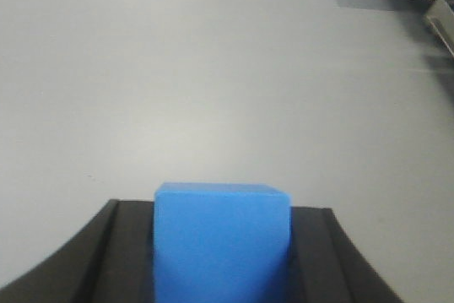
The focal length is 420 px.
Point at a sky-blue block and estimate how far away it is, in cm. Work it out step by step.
Location: (223, 233)
Opposite edges: (154, 256), (286, 258)
Span in the image = √((286 − 154)² + (258 − 256)²) = 132 px
Real span ≈ 3.4 cm
Distance = focal length × real span / span in the image = 420 × 3.4 / 132 = 10.8 cm
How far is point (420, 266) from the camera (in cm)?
118.8
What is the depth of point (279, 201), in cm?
10.7
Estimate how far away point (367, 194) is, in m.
1.38
